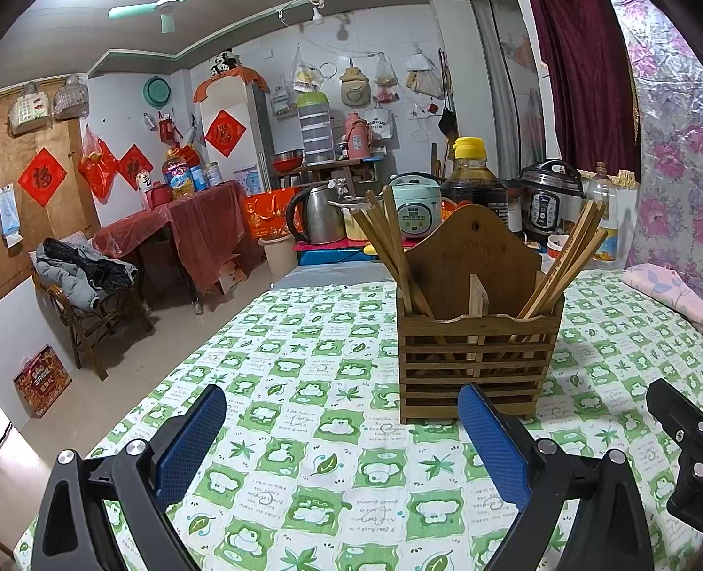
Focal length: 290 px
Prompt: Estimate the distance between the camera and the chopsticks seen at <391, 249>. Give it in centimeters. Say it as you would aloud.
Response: twenty centimetres

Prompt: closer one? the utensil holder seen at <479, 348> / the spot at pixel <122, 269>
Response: the utensil holder seen at <479, 348>

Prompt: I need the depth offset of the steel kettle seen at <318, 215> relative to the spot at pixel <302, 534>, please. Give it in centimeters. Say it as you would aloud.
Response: eighty-eight centimetres

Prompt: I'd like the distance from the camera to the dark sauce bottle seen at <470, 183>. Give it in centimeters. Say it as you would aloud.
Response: twenty-five centimetres

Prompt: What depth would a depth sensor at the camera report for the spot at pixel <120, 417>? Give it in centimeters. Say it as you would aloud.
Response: ninety-three centimetres

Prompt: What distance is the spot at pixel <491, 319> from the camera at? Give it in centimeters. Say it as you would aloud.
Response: twenty-one centimetres

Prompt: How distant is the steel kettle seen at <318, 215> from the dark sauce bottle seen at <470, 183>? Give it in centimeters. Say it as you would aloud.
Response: eighty-three centimetres

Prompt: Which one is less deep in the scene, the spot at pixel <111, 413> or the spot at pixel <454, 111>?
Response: the spot at pixel <111, 413>

